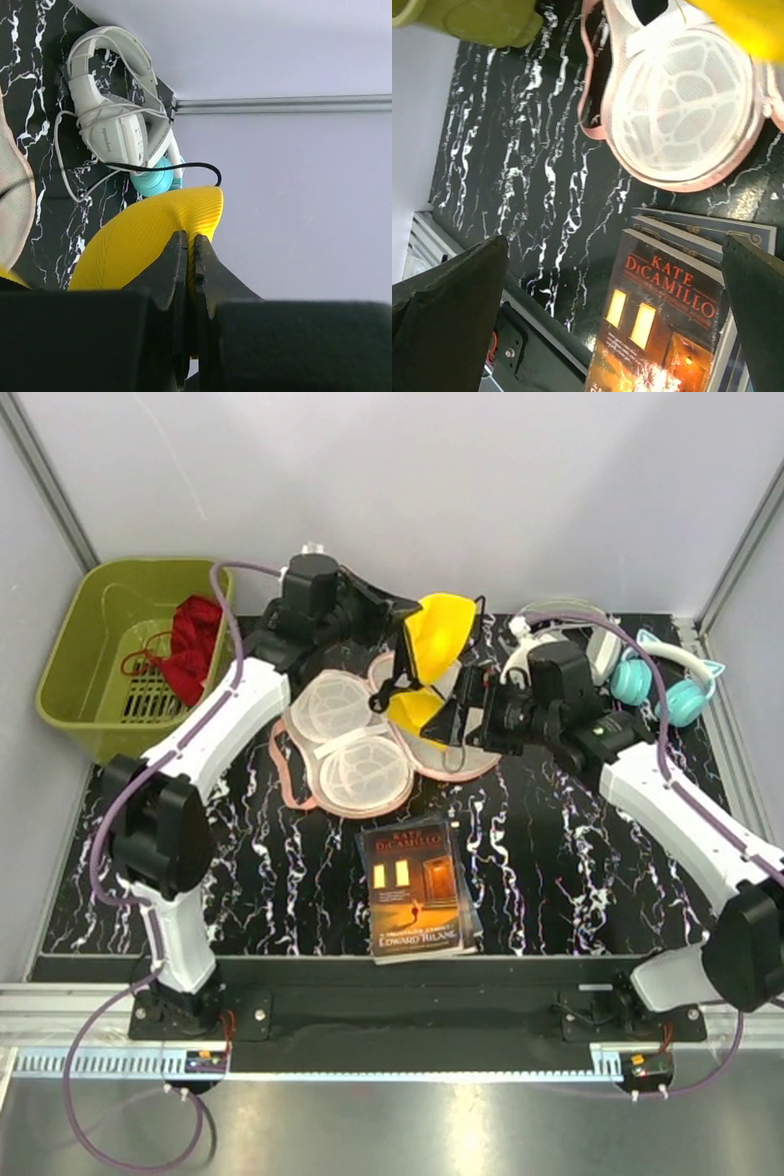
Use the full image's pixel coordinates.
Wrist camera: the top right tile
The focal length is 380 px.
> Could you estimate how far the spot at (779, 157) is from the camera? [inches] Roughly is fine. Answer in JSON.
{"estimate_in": 12}
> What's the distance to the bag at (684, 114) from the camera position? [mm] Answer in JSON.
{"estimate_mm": 366}
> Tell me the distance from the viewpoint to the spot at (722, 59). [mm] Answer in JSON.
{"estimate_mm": 326}
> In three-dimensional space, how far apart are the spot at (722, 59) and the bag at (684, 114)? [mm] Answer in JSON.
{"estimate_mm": 62}
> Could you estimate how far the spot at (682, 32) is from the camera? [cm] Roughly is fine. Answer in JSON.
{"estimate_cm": 35}
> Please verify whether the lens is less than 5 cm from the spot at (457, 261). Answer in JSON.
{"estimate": false}
